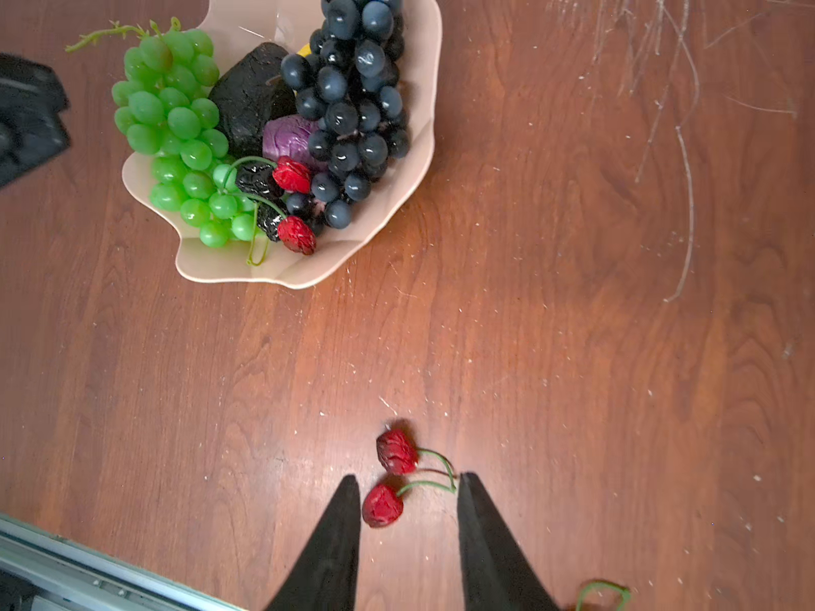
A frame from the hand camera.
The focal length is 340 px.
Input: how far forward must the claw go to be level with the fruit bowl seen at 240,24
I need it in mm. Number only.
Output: 284
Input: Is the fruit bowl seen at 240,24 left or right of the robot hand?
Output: left
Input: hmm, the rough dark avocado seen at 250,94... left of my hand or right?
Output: left
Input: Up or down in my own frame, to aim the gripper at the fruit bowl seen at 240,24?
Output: up
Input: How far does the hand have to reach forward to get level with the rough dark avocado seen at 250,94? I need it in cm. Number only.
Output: 23
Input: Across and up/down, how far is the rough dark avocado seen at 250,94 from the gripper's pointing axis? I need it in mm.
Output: left: 113 and up: 99
